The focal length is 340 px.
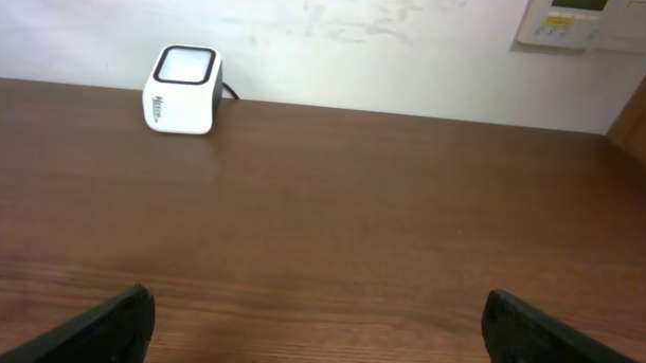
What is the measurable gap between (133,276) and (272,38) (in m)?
0.420

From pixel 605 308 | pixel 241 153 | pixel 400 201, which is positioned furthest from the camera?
pixel 241 153

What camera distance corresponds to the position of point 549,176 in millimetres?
493

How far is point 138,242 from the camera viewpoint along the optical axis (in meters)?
0.303

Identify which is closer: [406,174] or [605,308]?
[605,308]

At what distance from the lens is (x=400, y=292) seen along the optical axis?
0.291 meters

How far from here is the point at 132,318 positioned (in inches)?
3.32

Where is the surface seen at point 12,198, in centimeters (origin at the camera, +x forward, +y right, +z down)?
(33.0, -30.6, 1.7)

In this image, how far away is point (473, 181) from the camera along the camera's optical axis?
457mm

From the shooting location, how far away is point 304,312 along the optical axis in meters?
0.264

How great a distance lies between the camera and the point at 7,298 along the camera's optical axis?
0.244 m

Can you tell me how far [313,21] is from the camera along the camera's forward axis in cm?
53.8

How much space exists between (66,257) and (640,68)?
86.1 cm

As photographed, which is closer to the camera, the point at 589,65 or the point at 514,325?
the point at 514,325

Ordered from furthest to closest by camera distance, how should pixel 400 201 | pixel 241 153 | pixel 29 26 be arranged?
pixel 29 26 → pixel 241 153 → pixel 400 201

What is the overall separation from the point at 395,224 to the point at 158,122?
339mm

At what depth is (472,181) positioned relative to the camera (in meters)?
0.457

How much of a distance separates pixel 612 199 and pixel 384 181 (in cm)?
31.1

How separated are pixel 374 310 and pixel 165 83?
1.257ft

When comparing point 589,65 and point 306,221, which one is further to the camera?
point 589,65

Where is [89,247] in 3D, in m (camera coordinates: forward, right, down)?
(0.292, -0.202, 0.057)

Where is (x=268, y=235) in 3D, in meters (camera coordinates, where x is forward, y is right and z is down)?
(0.329, -0.052, 0.052)

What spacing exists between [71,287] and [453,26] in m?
0.596
